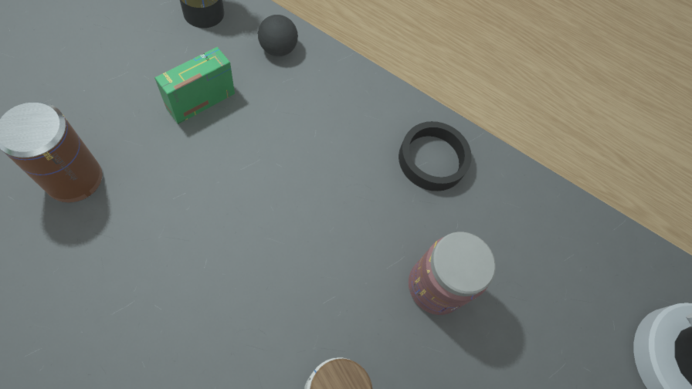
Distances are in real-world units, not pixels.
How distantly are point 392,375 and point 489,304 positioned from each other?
14.9 centimetres

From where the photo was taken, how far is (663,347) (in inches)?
22.23

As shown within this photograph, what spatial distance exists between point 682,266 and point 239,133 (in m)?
0.618

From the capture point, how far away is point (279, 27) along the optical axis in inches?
26.23

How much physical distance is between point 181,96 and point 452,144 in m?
0.366

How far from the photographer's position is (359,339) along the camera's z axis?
562 millimetres

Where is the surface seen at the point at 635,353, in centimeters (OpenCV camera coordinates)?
(34.9, 19.1, 58.8)

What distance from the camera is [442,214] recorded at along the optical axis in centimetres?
64.1

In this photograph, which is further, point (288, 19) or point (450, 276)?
point (288, 19)

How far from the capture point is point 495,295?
603 mm

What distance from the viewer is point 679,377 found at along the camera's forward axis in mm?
552

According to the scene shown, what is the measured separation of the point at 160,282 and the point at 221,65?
27.4 centimetres

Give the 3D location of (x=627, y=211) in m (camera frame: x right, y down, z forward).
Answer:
(0.820, 0.048, 1.420)

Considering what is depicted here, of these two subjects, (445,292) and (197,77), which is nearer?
(445,292)

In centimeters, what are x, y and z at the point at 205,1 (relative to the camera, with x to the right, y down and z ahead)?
(-19.5, -26.8, 67.7)

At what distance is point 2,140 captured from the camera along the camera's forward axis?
48.1 cm

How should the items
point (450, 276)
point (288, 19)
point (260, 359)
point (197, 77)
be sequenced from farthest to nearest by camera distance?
point (288, 19), point (197, 77), point (260, 359), point (450, 276)

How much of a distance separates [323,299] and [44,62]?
0.497 metres

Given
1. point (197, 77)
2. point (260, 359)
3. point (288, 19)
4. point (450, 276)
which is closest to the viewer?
point (450, 276)

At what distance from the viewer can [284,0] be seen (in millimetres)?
1596

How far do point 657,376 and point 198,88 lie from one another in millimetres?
643

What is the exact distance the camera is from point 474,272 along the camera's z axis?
1.636 feet
